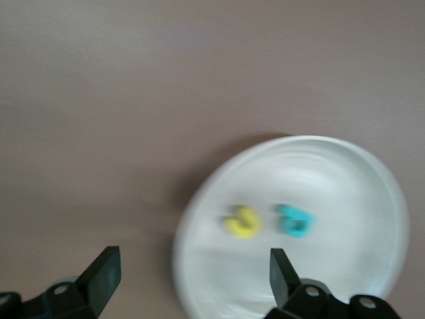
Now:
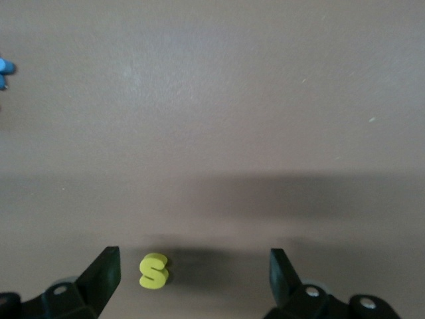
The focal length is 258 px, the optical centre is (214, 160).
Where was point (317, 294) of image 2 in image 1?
on the gripper
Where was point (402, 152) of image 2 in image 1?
[32, 139]
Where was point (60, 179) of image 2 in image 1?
out of view
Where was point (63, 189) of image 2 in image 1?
out of view
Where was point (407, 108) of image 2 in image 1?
[42, 101]
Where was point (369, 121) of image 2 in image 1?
[3, 101]
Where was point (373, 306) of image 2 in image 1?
on the gripper
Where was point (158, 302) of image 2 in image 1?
out of view
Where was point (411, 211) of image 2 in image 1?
[32, 194]
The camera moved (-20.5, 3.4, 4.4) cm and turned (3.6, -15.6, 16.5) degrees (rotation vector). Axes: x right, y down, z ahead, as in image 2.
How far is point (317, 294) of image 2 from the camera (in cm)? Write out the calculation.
In image 1: it moves with the camera, so can't triangulate
Depth ≈ 10.2 cm
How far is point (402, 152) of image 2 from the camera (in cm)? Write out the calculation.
In image 1: (32, 139)
Lens distortion: small
With the camera's turn undone = (32, 139) rotated by (-3.6, 15.6, -16.5) degrees = (125, 193)
Parallax in x = 125 - 402 = -277 px
Pixels from centre = 125 - 214 = -89 px
Depth = (focal length · move right - pixels from centre · move ahead) / parallax = (258 · (-20.5) - (-89) · 4.4) / (-277) = (-5289 - (-391.6)) / (-277) = -4897.4 / (-277) = 17.7 cm
